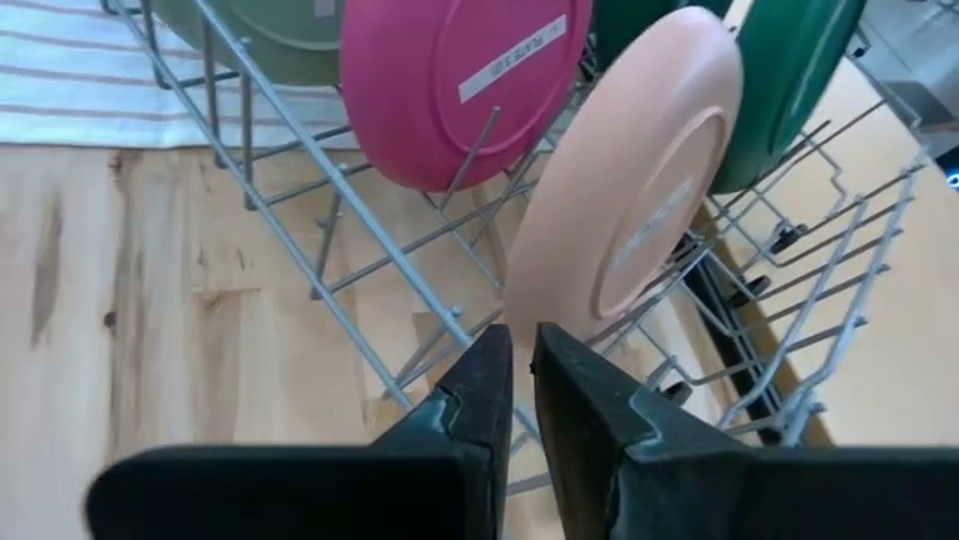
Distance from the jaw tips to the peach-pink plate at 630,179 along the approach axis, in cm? 10.1 centimetres
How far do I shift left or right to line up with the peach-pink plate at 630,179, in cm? right 5.0 centimetres
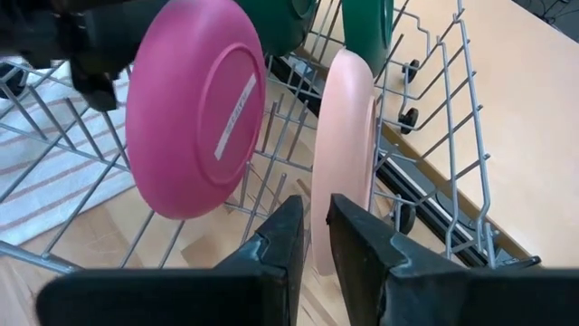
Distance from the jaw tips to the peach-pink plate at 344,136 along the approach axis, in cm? 6.3 centimetres
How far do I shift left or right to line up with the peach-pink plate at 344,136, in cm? right 2.0 centimetres
